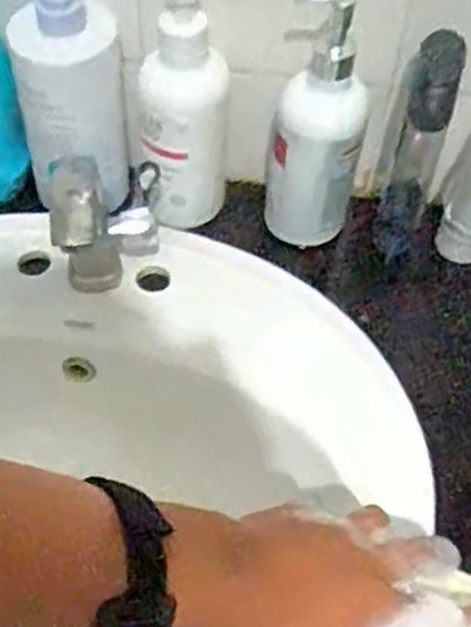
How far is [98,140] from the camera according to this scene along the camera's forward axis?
64.7 cm

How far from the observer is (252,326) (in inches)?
25.58

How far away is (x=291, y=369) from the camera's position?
2.096 feet

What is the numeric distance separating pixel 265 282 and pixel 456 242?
16.0 centimetres

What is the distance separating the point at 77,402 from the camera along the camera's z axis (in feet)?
2.11

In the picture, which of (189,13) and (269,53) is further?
(269,53)

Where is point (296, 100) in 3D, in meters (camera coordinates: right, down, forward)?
(0.042, -0.150, 0.618)

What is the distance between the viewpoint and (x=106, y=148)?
65.8 cm

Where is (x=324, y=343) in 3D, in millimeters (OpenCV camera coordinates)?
(68, 25, 642)

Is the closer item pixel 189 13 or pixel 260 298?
pixel 189 13

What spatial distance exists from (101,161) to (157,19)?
11.6cm

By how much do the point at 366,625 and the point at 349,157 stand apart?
1.210ft

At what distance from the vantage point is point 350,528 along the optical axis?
16.87 inches

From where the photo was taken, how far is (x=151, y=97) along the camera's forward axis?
2.050 feet

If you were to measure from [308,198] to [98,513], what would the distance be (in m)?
0.41

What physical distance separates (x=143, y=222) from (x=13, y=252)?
12.5 centimetres

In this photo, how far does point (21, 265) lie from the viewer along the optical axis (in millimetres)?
670

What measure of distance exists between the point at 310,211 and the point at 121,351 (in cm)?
18.9

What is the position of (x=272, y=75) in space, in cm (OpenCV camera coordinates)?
(2.6, -18.3, 67.5)

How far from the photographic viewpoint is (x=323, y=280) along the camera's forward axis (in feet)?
2.38
